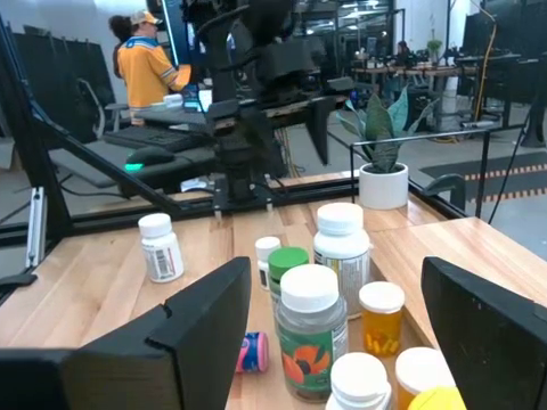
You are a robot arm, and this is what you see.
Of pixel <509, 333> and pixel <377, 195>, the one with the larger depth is pixel <377, 195>.
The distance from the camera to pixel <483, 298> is three inches.
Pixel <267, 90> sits seventeen inches from the camera.
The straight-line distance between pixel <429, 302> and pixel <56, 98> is one hundred seventy-three inches.
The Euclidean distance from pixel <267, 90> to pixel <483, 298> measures fifteen inches.
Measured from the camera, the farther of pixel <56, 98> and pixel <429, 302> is pixel <56, 98>.
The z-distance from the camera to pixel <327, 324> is twelve inches.
